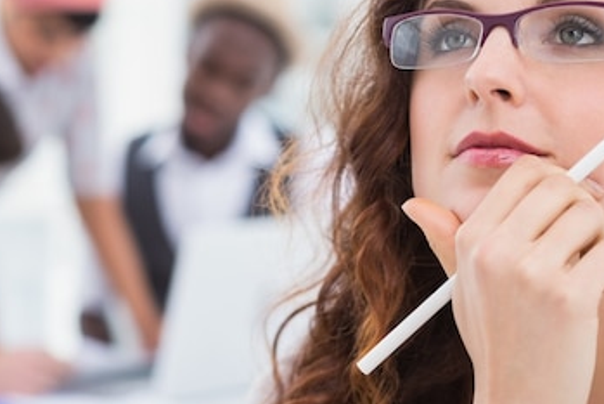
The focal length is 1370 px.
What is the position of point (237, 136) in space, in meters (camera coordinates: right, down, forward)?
(-0.17, -0.18, 3.73)

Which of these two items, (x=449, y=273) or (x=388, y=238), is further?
(x=388, y=238)

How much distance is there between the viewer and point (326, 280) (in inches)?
62.9

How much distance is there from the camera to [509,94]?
4.17 ft

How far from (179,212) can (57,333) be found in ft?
4.68

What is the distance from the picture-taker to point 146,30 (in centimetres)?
479

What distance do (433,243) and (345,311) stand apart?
324mm

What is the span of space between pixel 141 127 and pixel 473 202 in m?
3.58

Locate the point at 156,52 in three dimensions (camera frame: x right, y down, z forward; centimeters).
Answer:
(-51, -52, 481)

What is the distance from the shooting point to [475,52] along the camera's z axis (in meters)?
1.32

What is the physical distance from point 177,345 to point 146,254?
1242 mm

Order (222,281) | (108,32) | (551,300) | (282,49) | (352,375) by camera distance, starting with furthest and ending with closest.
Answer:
(108,32) > (282,49) > (222,281) > (352,375) > (551,300)

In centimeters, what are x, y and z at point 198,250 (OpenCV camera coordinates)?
(-18, 9, 244)

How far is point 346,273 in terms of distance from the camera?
1.56 meters

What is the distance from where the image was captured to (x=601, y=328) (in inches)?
56.8

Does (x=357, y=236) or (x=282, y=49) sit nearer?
(x=357, y=236)

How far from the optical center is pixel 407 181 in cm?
153

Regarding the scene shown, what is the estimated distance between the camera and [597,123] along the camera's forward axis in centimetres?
129

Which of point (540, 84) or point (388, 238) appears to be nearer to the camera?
point (540, 84)

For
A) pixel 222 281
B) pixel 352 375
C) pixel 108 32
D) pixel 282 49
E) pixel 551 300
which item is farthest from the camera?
pixel 108 32

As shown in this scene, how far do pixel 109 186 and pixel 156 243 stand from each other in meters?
0.21

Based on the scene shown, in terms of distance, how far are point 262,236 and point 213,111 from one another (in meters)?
1.22

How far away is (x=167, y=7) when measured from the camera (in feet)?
15.7
